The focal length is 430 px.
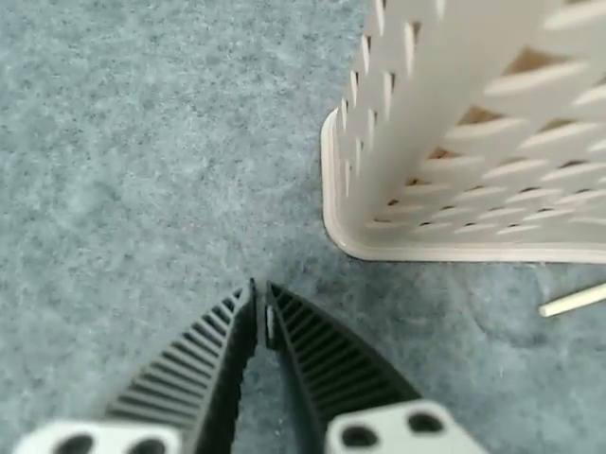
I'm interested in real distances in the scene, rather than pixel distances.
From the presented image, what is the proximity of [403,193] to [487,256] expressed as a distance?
0.064 m

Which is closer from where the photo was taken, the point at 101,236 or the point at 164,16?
the point at 101,236

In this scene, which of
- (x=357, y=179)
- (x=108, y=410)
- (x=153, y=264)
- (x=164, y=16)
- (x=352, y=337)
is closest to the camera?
(x=108, y=410)

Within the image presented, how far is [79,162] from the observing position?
0.519 ft

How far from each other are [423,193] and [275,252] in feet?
0.205

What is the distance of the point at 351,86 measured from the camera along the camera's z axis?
0.130 meters

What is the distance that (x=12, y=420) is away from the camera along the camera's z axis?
0.436 ft

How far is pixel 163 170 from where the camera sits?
0.159 meters

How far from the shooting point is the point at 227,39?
0.582 feet

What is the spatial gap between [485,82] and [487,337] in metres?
0.106

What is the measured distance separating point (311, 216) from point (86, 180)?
0.083 meters

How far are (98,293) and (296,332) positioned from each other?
0.078m

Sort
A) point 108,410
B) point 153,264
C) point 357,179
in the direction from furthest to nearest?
1. point 153,264
2. point 357,179
3. point 108,410

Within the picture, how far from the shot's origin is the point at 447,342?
147mm

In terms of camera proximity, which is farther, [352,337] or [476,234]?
[476,234]

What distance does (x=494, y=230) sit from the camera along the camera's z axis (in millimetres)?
138

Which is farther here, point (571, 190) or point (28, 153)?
point (28, 153)

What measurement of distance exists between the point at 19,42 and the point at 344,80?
0.432 ft

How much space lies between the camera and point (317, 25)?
18.1 centimetres

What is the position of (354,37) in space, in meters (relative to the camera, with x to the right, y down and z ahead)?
(0.023, -0.082, 0.181)

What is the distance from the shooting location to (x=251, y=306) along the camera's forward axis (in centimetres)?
12.1

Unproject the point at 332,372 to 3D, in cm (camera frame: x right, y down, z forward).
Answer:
(0.7, 3.0, 9.0)

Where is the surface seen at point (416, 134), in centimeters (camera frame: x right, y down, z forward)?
(2.4, -2.0, 8.7)
